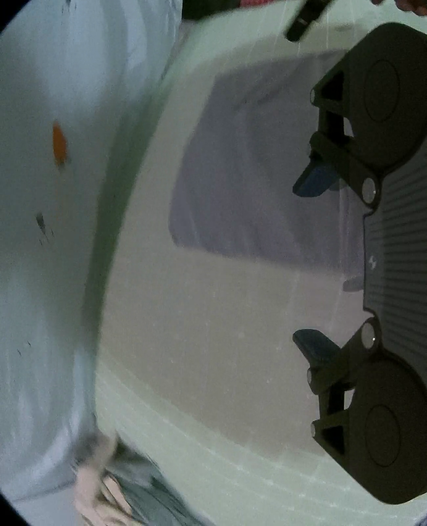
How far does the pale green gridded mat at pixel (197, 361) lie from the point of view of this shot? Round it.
About 30 cm from the camera.

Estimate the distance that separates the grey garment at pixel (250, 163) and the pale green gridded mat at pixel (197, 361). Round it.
It's about 25 cm.

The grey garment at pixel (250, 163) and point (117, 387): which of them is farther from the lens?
That would be point (117, 387).

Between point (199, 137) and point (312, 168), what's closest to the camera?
Point (312, 168) is closer.

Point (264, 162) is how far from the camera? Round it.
It's 26 cm away.

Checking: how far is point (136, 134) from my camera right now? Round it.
Roughly 42 cm from the viewpoint.

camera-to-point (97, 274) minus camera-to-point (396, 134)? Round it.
Depth difference is 36 cm.

